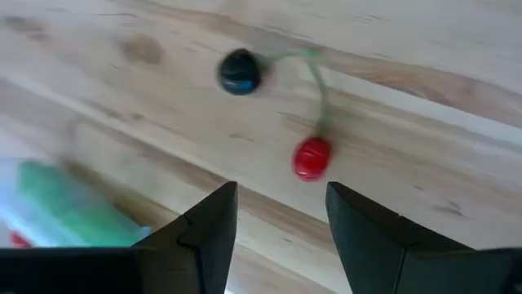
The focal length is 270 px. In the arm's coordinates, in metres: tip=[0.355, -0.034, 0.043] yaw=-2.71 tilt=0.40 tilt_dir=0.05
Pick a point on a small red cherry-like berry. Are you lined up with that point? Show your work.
Small red cherry-like berry: at (312, 158)
Going straight down, the gripper lands at: (307, 171)
Offset right in the picture ≈ 0.002 m
Offset up in the picture ≈ 0.008 m
Picture right, in the arm's axes = (cos(yaw), sin(yaw)) = (cos(-2.71), sin(-2.71)) = (-0.908, -0.418)
Picture up, in the arm's axes = (-sin(yaw), cos(yaw)) = (0.418, -0.908)
Move = offset right * picture right + offset up * picture up = 0.002 * (-0.908, -0.418) + 0.008 * (0.418, -0.908) = (0.002, -0.008) m
New position = tip + move = (0.355, -0.034) + (0.002, -0.008) = (0.357, -0.042) m
Distance to move = sqrt(0.002^2 + (-0.008)^2) = 0.008 m
Lined up (within 0.02 m)? 0.008 < 0.02, so yes
